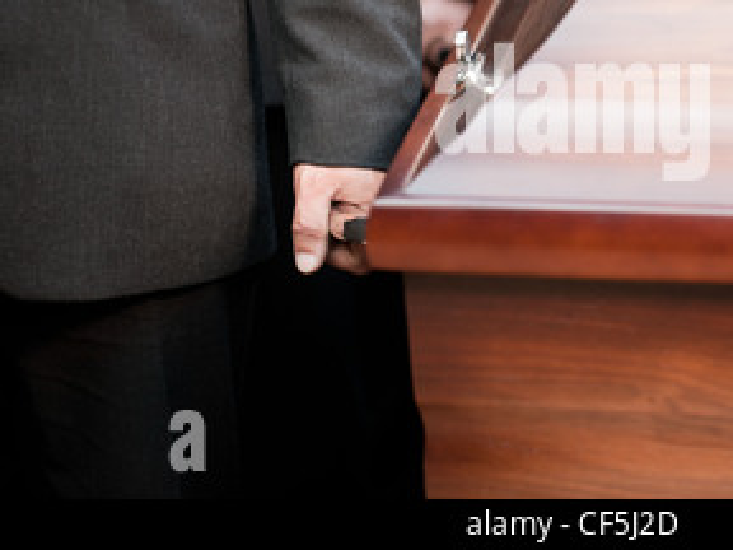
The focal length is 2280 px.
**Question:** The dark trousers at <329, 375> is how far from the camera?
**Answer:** ~2.44 m

